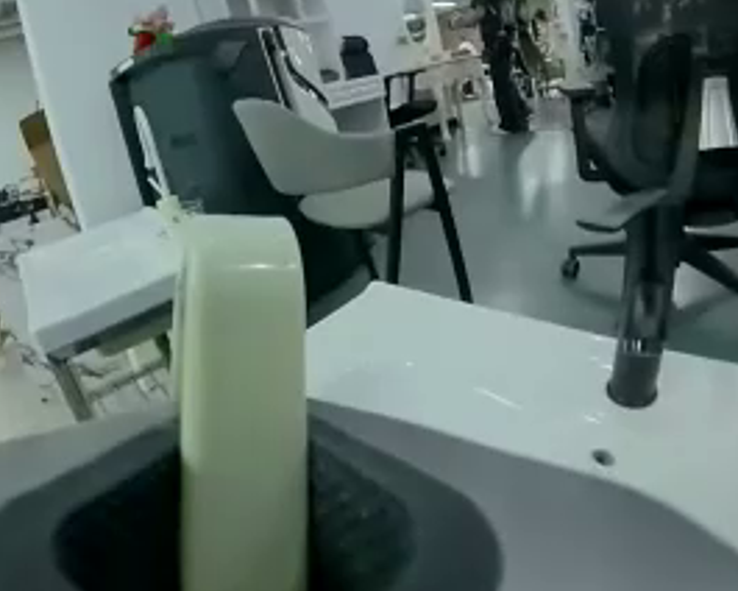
Please tell me the depth of the pale green soap dish at <240, 411> as seen from the camera. I need it in metres.
0.087 m.
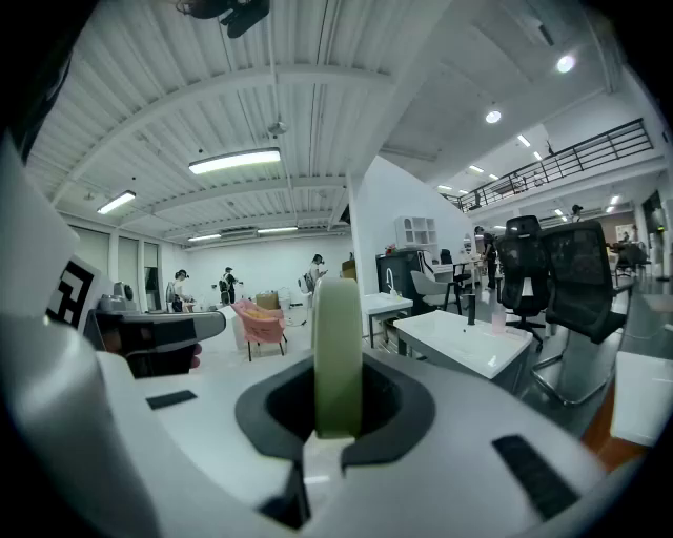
Please tell me the depth of pixel <236, 334> as seen from the camera. I need it in metres.
2.286 m.
